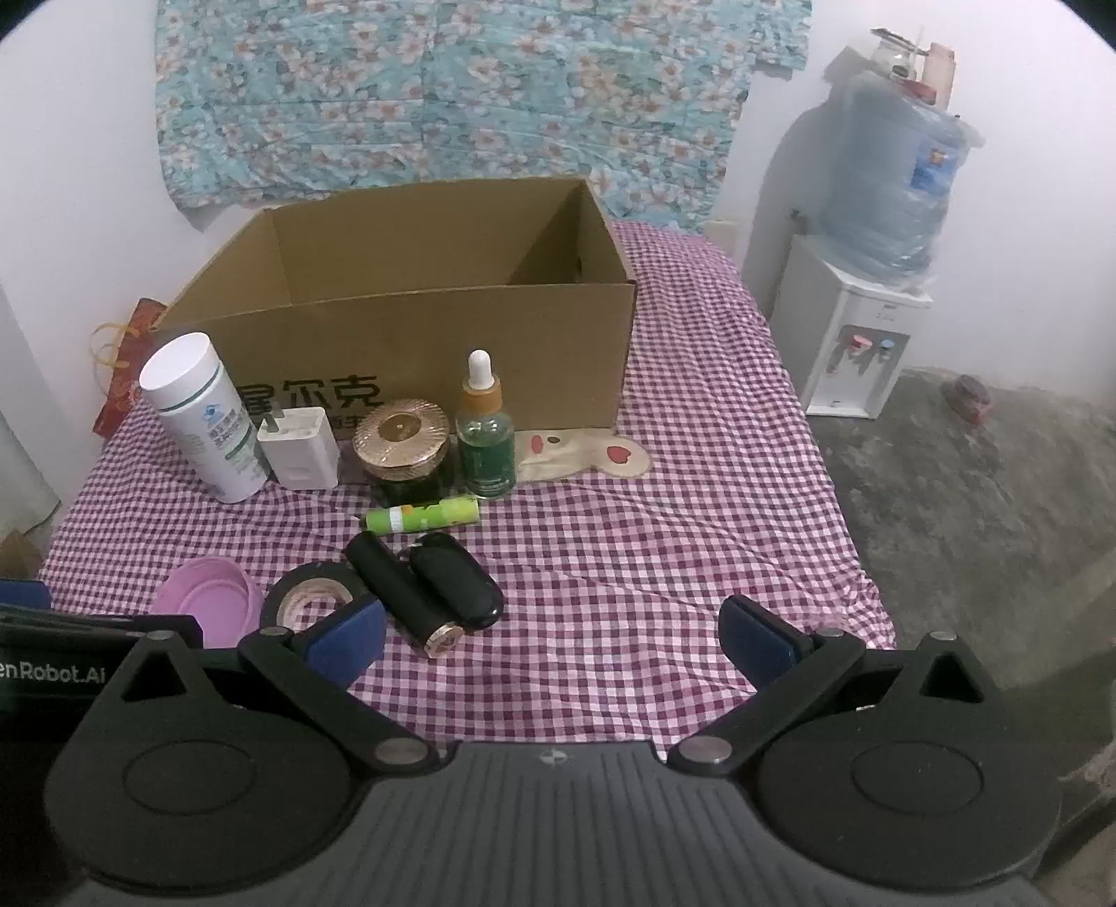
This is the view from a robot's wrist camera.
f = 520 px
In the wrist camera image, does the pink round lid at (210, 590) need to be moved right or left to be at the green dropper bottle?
Right
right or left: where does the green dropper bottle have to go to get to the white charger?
Left
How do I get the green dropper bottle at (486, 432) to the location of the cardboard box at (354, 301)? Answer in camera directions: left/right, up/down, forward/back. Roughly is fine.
3 inches left, 3 inches up, 1 inch back
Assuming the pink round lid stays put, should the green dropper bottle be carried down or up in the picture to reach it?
Down
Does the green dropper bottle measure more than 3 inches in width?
No
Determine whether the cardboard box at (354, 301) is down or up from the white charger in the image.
Up
